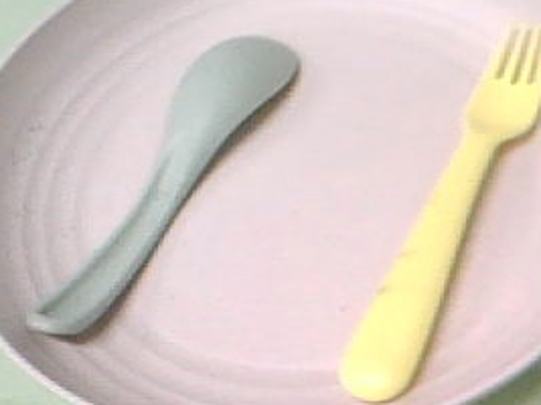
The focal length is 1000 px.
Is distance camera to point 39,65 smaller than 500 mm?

Yes

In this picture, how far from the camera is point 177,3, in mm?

399 mm

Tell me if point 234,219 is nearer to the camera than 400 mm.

Yes

